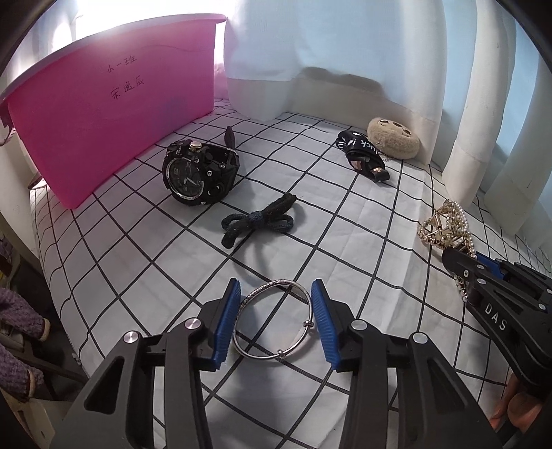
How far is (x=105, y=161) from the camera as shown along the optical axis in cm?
18.6

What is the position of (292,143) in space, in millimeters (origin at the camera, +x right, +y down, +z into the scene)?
(19, -106, 243)

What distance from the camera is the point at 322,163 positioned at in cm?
21.8

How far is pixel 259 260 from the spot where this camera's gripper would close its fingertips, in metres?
0.022

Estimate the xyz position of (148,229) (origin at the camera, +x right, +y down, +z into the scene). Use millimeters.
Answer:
(-108, -1, 156)

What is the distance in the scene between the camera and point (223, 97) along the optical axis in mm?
380

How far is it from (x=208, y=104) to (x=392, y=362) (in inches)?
15.62

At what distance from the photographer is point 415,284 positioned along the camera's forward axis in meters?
0.129

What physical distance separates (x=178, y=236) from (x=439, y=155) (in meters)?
0.363

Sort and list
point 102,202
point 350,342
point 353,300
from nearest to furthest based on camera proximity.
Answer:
point 350,342
point 353,300
point 102,202

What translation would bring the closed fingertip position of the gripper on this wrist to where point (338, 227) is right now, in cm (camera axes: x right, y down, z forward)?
(4.9, -3.8, 3.1)

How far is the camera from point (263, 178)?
0.198 meters

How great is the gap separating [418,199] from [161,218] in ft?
0.832

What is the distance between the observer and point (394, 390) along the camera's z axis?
84 mm

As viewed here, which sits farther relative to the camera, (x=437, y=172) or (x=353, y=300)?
(x=437, y=172)

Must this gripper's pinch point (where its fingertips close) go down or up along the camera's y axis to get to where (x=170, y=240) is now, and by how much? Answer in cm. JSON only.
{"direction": "up", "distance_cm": 2.7}

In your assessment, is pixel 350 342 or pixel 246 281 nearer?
pixel 350 342

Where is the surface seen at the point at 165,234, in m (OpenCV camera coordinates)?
(-0.089, 0.003, 0.153)

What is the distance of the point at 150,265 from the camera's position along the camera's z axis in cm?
13.5

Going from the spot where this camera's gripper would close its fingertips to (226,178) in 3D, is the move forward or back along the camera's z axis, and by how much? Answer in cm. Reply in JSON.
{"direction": "forward", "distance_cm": 2.9}

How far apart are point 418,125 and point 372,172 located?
0.122 metres

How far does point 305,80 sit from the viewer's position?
281mm

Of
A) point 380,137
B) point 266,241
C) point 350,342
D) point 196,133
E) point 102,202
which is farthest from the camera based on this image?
point 196,133

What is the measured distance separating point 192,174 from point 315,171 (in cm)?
11.9

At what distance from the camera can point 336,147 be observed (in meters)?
0.246

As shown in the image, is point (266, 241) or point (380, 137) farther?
point (380, 137)

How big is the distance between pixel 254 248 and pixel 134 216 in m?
0.121
